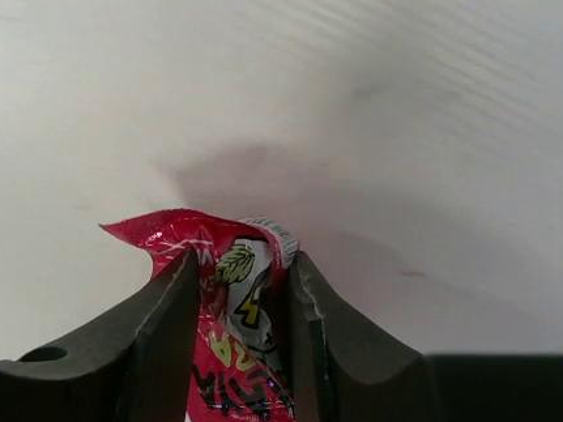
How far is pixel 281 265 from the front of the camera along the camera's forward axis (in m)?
0.133

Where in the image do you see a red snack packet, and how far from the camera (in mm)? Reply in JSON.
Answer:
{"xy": [242, 382], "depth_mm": 134}

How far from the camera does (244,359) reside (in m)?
0.132

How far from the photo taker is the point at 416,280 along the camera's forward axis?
0.169 meters

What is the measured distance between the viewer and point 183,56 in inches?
6.44

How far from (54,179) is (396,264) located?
4.92 inches

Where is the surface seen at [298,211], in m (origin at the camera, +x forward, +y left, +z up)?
(0.170, -0.005, 0.000)

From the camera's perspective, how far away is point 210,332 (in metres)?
0.132

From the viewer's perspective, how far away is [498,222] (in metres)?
0.160

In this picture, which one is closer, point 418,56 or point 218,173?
point 418,56

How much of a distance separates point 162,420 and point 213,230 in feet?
0.192

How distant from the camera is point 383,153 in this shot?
16.0 centimetres

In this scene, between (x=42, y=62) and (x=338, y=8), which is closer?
(x=338, y=8)

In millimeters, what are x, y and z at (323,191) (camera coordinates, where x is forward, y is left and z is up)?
(167, -13, 6)

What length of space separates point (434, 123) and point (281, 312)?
0.242 feet

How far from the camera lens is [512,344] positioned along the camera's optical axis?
16.9 centimetres

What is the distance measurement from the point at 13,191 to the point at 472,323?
0.170 metres

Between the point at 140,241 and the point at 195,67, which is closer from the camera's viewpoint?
the point at 140,241
